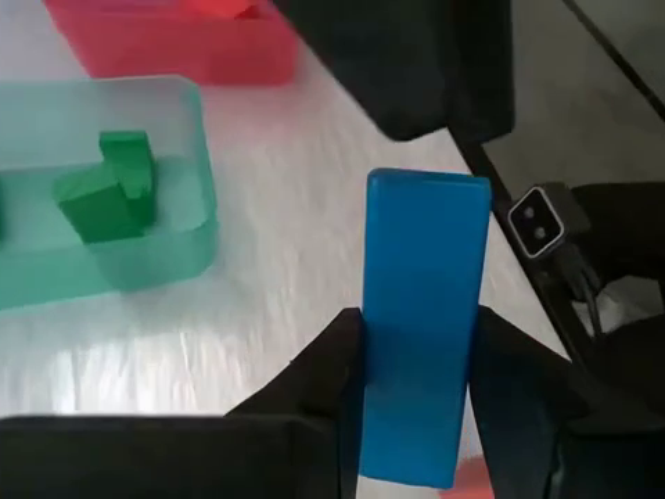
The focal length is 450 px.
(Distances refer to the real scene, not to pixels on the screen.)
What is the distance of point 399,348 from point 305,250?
0.788ft

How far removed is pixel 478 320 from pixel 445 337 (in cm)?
1.1

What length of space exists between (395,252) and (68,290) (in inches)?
10.32

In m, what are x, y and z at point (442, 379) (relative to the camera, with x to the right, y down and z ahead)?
(0.022, 0.026, 0.089)

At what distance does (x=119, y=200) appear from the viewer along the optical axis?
0.235 metres

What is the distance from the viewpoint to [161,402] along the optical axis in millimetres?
265

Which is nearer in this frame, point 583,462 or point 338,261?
point 583,462

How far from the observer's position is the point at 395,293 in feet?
0.285

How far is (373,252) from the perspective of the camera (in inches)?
3.39

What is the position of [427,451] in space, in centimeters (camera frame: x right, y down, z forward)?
(2.0, 4.2, 9.2)

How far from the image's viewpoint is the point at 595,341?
0.307 m

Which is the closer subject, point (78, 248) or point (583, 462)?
point (583, 462)

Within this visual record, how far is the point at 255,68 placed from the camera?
394 millimetres

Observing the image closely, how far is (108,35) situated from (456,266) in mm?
364

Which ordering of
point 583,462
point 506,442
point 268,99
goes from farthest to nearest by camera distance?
point 268,99, point 506,442, point 583,462

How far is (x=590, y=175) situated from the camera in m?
1.531

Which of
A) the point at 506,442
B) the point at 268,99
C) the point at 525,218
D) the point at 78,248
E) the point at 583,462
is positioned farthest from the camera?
the point at 268,99

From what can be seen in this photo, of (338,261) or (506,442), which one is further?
(338,261)

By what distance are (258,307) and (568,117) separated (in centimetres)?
177.0

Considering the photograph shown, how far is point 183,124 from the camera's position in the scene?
13.21 inches

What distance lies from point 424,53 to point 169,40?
35.7cm

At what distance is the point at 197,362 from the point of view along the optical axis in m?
0.279

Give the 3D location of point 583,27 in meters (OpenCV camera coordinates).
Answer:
(1.181, -1.044, 2.030)
